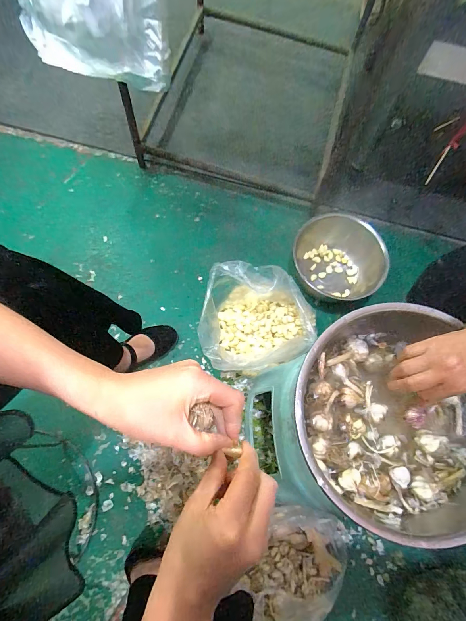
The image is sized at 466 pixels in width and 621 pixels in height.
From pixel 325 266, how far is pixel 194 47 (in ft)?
3.057

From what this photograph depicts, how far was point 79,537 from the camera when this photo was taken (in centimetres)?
56.8

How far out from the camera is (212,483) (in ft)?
0.720

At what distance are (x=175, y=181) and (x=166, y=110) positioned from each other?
0.375 metres

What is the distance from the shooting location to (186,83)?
4.110ft

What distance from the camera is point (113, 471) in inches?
25.02

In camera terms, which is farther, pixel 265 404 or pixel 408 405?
pixel 265 404

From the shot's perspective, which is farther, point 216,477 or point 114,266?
point 114,266

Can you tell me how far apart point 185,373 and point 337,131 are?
1.062m

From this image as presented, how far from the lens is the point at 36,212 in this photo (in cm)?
97.0

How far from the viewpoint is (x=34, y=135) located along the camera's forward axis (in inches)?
40.65

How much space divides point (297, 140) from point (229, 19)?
0.572m

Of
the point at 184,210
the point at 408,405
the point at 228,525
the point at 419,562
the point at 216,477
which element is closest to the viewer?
the point at 228,525

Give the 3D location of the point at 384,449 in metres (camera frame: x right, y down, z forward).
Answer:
(0.207, 0.197, 0.387)

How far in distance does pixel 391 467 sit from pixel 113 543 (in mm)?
597

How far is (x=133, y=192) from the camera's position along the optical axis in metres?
0.996

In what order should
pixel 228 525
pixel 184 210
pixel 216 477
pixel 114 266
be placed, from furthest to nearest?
pixel 184 210
pixel 114 266
pixel 216 477
pixel 228 525

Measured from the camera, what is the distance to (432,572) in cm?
57.0

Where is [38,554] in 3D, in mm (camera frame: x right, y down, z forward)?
(-260, 327, 341)

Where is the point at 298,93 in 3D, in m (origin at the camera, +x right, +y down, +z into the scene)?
(0.223, -0.714, 1.207)

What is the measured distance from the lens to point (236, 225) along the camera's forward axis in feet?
3.251

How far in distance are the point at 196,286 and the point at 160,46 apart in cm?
47.6

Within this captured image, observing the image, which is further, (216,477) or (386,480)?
(386,480)
